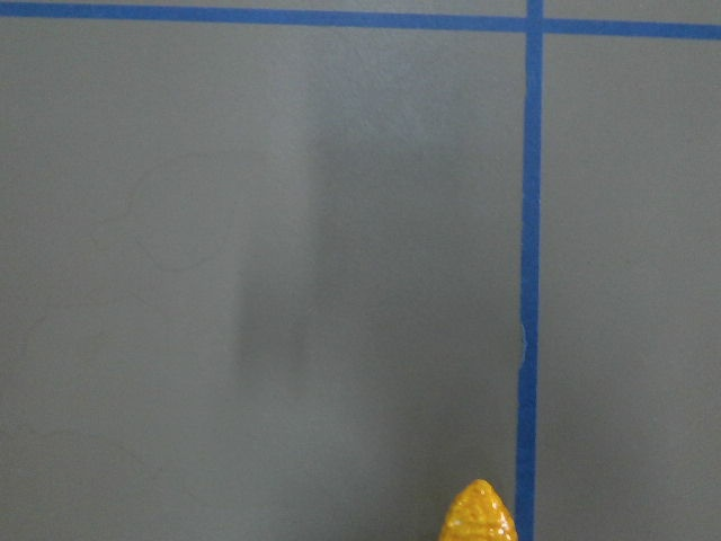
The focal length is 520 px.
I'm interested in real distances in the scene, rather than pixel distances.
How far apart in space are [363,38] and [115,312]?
217 mm

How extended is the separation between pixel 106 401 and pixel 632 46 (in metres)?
0.368

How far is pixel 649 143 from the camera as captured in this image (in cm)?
30.2

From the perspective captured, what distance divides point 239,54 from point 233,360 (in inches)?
7.19

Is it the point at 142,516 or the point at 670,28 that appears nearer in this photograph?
the point at 142,516

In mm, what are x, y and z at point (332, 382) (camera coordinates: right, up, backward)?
(-15, -63, -285)

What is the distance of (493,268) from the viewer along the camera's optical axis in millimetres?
293

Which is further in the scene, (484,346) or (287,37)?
(287,37)

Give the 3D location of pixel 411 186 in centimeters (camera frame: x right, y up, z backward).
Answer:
(3.0, 4.8, -30.1)

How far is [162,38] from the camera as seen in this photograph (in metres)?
0.318

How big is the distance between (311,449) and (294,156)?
6.52 inches

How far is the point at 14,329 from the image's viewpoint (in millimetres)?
293

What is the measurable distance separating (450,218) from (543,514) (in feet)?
0.545

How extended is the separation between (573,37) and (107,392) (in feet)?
1.116

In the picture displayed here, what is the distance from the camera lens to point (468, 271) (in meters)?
0.293

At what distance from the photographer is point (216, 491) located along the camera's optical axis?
0.278m

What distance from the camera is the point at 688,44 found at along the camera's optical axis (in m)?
0.310

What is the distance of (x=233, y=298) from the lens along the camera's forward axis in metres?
0.293

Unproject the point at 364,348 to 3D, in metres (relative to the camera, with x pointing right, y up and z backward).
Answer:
(0.002, -0.044, -0.288)

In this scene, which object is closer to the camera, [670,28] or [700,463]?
[700,463]

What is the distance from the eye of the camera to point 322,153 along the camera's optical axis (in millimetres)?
305
